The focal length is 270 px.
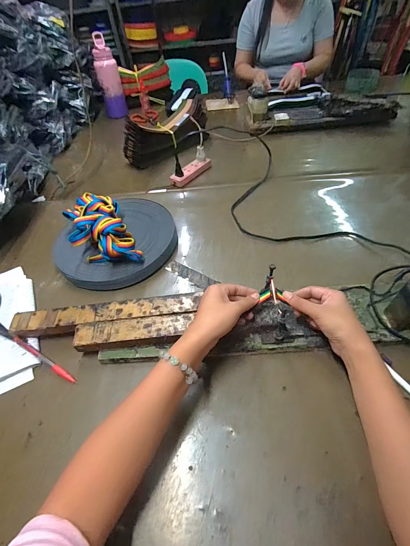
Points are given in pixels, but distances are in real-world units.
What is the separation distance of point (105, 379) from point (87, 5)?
2.32 metres

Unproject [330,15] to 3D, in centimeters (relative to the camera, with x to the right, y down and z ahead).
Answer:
(58.3, -120.0, 124.7)

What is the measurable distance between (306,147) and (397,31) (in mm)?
1286

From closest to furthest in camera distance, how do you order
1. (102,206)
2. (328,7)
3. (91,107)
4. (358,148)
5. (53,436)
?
1. (53,436)
2. (102,206)
3. (358,148)
4. (91,107)
5. (328,7)

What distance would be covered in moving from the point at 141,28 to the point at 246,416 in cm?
242.7

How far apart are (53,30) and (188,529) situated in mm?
1351

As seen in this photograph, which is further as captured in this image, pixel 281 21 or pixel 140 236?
pixel 281 21

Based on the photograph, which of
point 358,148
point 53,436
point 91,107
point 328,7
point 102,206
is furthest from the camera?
point 328,7

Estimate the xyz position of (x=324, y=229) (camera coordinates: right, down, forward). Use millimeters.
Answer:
(270, -100, 608)

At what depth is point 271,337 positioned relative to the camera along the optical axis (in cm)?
42.0

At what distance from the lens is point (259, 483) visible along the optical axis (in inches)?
12.88

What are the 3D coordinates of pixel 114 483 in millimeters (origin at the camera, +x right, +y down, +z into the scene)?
(-87, 204, 259)

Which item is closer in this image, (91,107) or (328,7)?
(91,107)

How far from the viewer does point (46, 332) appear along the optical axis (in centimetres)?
44.5

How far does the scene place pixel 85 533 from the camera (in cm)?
23.3

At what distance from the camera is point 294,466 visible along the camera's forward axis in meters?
0.34

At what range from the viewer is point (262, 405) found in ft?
1.25

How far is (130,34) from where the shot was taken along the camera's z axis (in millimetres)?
1862

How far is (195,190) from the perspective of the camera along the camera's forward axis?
726 millimetres

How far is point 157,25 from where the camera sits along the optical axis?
1.82 metres

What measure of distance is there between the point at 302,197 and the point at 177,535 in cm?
68.0

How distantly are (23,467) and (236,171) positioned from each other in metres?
0.82

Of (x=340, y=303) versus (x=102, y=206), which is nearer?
(x=340, y=303)
